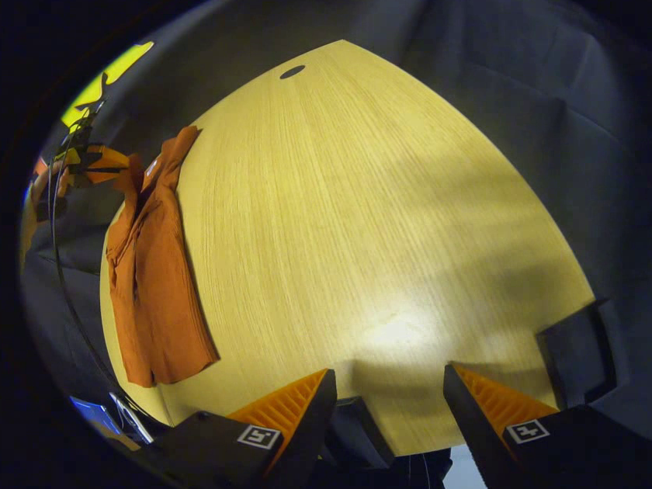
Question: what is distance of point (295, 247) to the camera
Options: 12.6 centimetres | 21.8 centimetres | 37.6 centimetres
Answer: 21.8 centimetres

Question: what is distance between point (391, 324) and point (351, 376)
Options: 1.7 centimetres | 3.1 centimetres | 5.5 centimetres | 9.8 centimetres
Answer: 5.5 centimetres

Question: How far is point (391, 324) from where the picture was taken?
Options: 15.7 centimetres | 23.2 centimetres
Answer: 15.7 centimetres

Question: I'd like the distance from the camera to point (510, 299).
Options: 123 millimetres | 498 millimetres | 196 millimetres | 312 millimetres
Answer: 123 millimetres

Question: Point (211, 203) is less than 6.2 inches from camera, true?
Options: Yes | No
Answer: No

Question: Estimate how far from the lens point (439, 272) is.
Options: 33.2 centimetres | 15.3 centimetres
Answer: 15.3 centimetres

